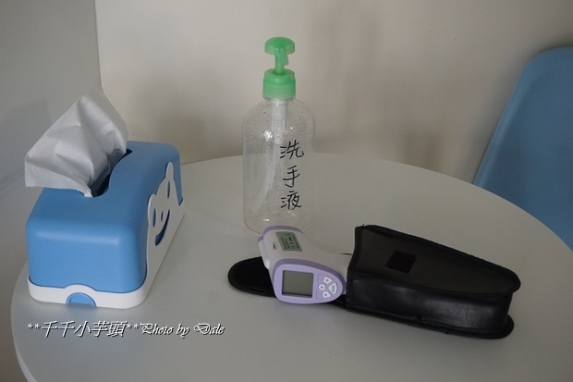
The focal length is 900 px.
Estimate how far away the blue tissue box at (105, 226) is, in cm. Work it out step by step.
Opposite edges: (130, 140), (130, 308)
True span ≈ 18.2 cm
Apparent span = 308 - 140 = 168 px
Depth = focal length × true span / apparent span = 900 × 18.2 / 168 = 97.5 cm
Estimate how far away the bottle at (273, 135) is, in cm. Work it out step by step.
Opposite edges: (277, 37), (277, 225)
True span ≈ 21.4 cm
Apparent span = 225 - 37 = 188 px
Depth = focal length × true span / apparent span = 900 × 21.4 / 188 = 102.4 cm
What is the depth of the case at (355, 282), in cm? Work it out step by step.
Opposite edges: (229, 269), (514, 322)
True span ≈ 30.1 cm
Apparent span = √((514 - 229)² + (322 - 269)²) = 290 px
Depth = focal length × true span / apparent span = 900 × 30.1 / 290 = 93.4 cm
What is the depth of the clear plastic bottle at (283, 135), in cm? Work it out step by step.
Opposite edges: (278, 36), (278, 225)
True span ≈ 21.5 cm
Apparent span = 225 - 36 = 189 px
Depth = focal length × true span / apparent span = 900 × 21.5 / 189 = 102.4 cm
